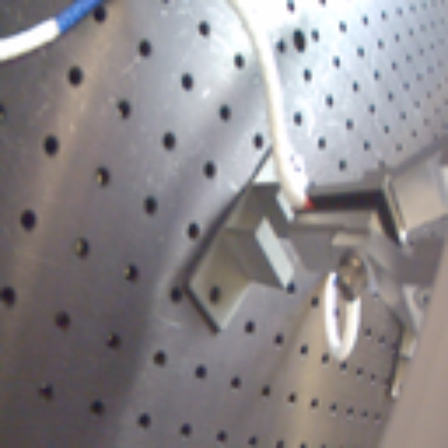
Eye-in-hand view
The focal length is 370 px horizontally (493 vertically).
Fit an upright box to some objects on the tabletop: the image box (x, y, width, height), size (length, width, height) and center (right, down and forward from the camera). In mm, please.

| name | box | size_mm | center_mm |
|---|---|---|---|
| gray metal bracket | [189, 161, 105, 168] | [69, 30, 29] | [16, 9, 185] |

